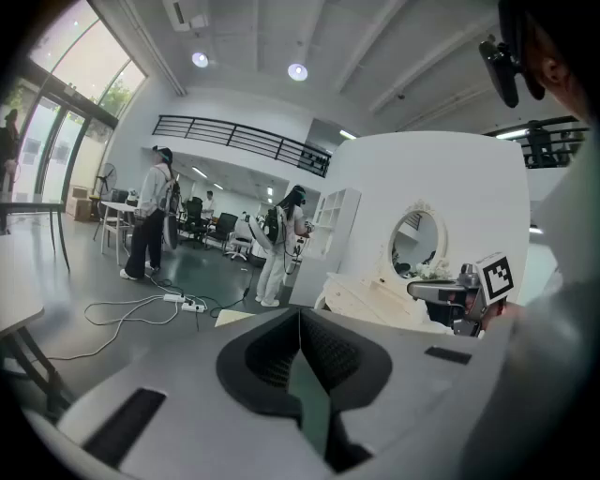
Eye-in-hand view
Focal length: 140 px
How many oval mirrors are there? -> There is one oval mirror.
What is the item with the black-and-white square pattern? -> It is a device, apparently a hand-held gripper, with a square marker on it.
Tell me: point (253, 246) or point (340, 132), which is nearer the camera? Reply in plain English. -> Of point (253, 246) and point (340, 132), the shallower in depth is point (253, 246).
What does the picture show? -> A fisheye view from a gripper shows a bright, high-ceilinged room with people wearing backpacks and headgear, a white vanity with a mirror, tables, chairs and cables on the grey floor.
